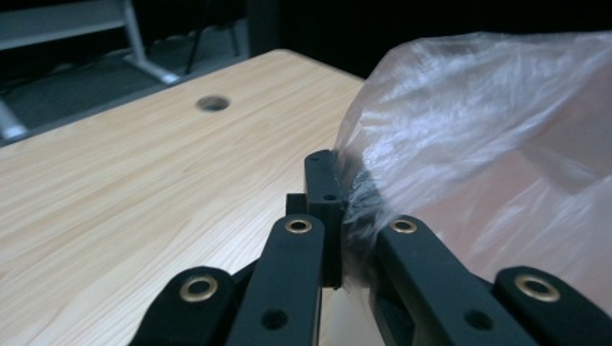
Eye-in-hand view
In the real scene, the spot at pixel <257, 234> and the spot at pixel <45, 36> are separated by 1842 mm, point to point.
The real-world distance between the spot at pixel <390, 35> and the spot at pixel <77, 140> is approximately 1087 mm.
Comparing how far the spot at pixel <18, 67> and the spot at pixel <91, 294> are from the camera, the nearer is the spot at pixel <91, 294>.
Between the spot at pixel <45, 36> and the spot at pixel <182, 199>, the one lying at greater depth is the spot at pixel <45, 36>.
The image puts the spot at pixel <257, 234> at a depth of 303 mm.
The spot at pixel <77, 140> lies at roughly 383 mm from the camera.
